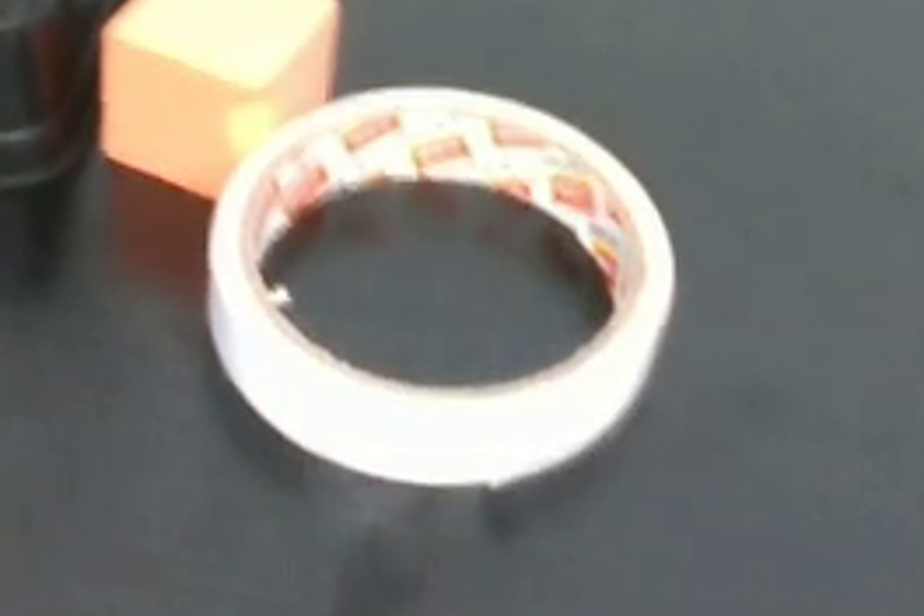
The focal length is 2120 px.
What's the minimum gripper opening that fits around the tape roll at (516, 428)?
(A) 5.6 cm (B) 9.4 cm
(B)
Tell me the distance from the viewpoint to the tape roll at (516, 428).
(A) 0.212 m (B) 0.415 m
(B)
